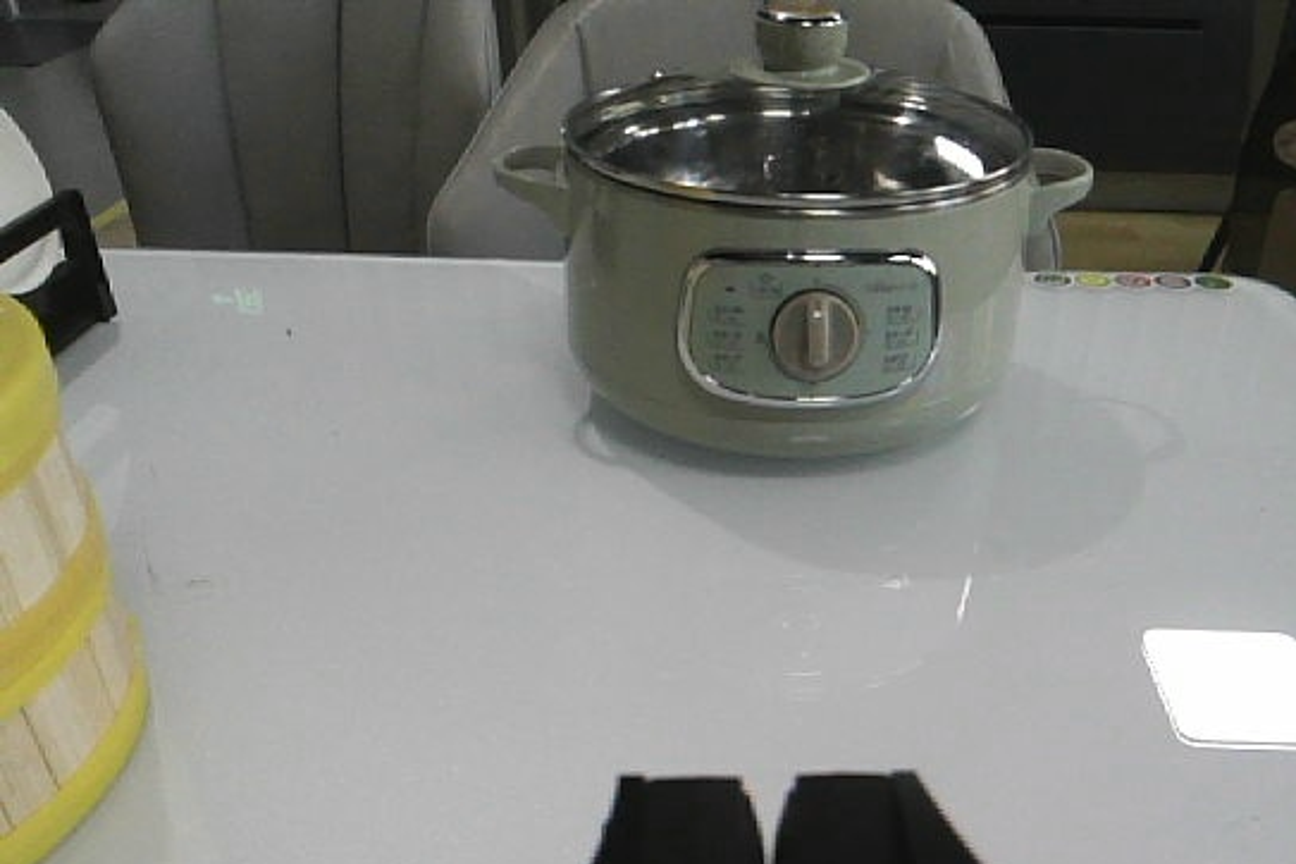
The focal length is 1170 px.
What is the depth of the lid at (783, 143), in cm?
59.1
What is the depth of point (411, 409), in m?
0.65
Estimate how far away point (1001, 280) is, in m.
0.58
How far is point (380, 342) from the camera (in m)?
0.73
